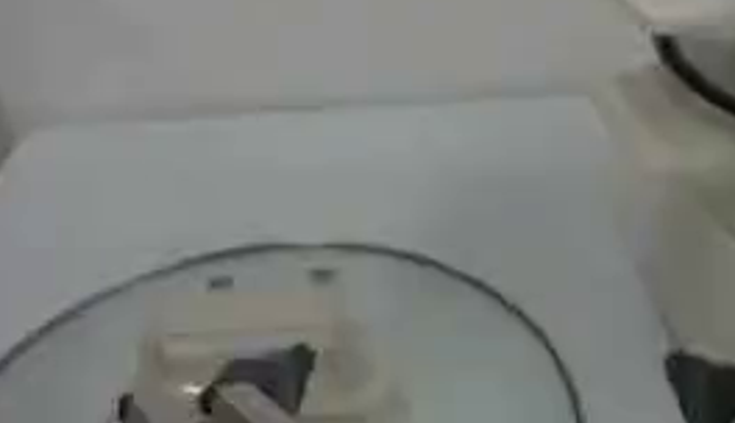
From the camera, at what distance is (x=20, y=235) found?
23.07 inches

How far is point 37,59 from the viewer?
70.2 centimetres

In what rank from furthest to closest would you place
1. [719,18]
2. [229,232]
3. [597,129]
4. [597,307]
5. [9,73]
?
[9,73], [597,129], [229,232], [597,307], [719,18]

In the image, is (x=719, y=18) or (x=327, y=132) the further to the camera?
(x=327, y=132)

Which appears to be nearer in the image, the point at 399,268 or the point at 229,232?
the point at 399,268

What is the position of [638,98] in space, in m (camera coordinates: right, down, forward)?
(0.114, -0.047, 0.376)

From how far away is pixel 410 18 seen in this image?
670 millimetres

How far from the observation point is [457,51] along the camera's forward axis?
683mm

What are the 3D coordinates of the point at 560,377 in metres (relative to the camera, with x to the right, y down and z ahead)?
(0.092, 0.077, 0.433)

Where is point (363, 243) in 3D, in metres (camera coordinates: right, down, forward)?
(-0.001, 0.018, 0.545)

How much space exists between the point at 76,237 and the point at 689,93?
0.38 metres

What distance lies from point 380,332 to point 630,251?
154mm

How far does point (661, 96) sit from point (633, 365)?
140 mm

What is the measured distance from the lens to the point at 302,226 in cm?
56.7

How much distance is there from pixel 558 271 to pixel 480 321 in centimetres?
6.3

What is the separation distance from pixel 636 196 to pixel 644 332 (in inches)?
5.06

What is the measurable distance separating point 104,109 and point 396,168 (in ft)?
0.82

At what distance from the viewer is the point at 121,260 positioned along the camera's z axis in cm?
55.1

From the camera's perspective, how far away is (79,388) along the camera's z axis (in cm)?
45.4

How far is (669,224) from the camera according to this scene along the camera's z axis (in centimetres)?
43.0

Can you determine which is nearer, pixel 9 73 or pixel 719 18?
pixel 719 18

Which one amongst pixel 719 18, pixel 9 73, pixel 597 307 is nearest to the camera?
pixel 719 18

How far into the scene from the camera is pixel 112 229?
0.58m
